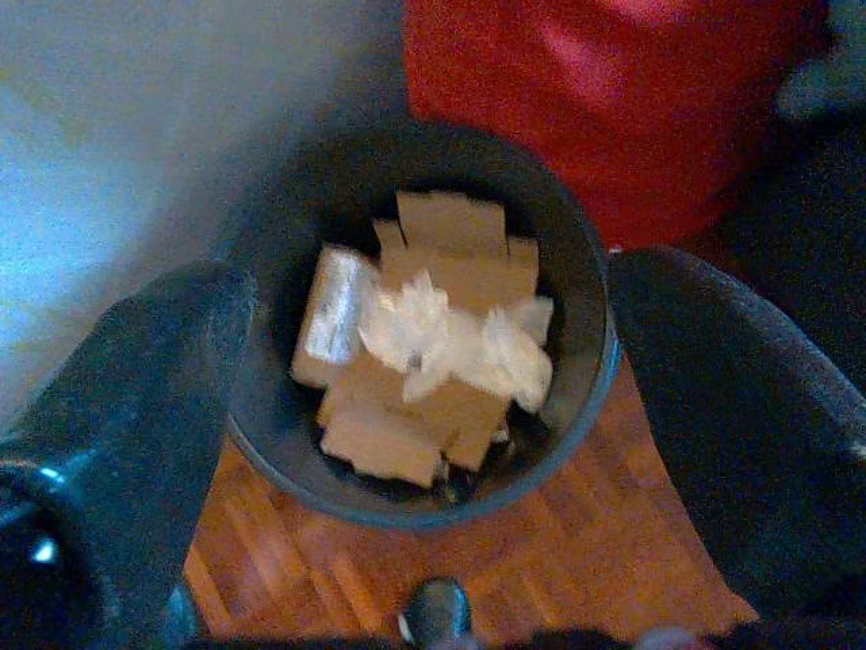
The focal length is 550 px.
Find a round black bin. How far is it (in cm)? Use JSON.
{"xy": [341, 183], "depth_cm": 45.1}
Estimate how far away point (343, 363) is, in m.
0.520
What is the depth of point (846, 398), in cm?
6.0
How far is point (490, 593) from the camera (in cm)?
60.4
